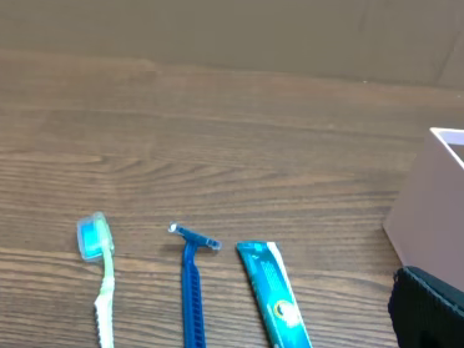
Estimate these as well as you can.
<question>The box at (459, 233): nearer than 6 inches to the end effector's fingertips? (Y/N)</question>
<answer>N.</answer>
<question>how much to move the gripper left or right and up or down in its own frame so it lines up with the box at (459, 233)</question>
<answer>6.7 inches right, 3.8 inches down.</answer>
